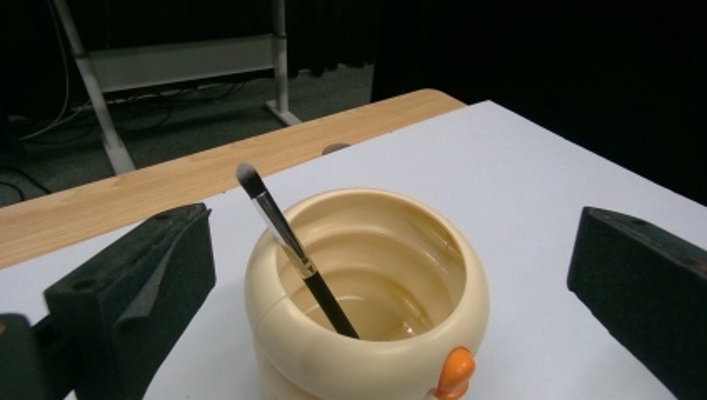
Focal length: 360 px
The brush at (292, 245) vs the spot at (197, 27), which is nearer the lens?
the brush at (292, 245)
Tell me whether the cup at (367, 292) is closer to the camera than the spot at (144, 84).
yes
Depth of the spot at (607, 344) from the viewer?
approximately 23.9 centimeters
